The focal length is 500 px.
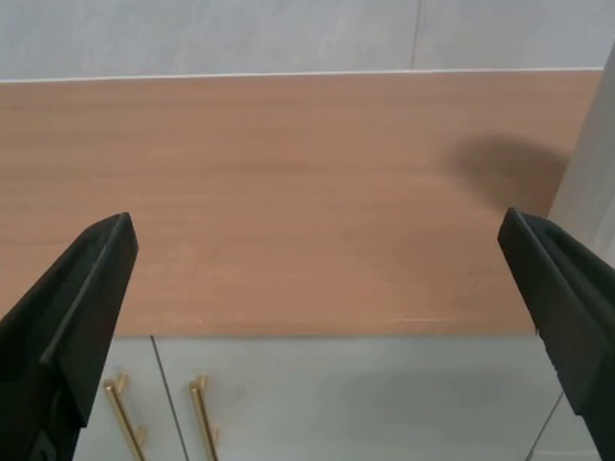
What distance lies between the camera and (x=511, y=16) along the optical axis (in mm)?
846

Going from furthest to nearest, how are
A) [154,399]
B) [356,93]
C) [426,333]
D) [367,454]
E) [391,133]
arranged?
[356,93] > [391,133] > [367,454] > [154,399] > [426,333]

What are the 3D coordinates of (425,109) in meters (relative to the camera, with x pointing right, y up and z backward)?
(0.176, 0.184, -0.763)

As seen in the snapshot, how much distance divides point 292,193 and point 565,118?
1.451ft

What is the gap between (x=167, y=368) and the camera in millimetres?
442

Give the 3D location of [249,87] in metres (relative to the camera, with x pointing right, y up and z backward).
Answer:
(-0.100, 0.242, -0.841)

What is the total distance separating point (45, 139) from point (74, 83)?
232 mm

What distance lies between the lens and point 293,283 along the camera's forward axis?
442 millimetres

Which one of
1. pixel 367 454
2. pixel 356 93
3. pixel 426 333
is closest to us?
pixel 426 333

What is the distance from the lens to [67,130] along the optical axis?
707mm

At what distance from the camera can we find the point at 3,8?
80.3 cm

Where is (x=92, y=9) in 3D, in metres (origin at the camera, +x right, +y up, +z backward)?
(-0.360, 0.368, -0.810)

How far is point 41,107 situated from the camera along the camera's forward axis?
0.778m

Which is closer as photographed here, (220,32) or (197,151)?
(197,151)

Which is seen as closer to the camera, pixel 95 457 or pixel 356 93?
pixel 95 457

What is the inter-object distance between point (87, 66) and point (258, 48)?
0.308 metres

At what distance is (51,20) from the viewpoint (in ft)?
2.681

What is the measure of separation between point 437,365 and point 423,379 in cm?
2.4

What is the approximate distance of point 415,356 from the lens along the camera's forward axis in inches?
17.48

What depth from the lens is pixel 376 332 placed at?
1.324 ft

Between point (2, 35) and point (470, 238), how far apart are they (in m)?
0.840

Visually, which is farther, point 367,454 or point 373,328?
point 367,454

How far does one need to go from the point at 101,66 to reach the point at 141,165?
364 millimetres
